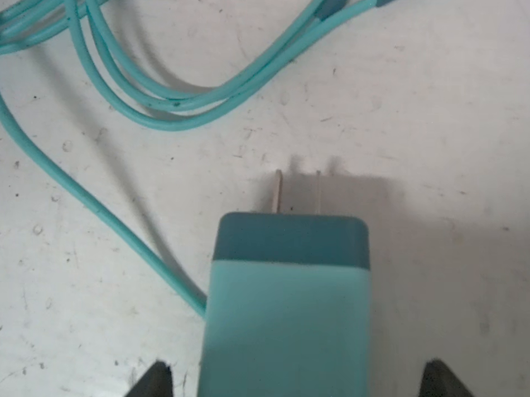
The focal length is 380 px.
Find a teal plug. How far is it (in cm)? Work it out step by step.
Pixel: (284, 362)
Edge pixels: (207, 303), (369, 318)
Span in the image = √((369 - 207)² + (318 - 303)²) = 163 px
True span ≈ 3.9 cm
Depth = focal length · true span / span in the image = 380 · 3.9 / 163 = 9.1 cm
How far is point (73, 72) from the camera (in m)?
0.142
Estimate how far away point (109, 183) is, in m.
0.133
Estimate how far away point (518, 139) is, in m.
0.120
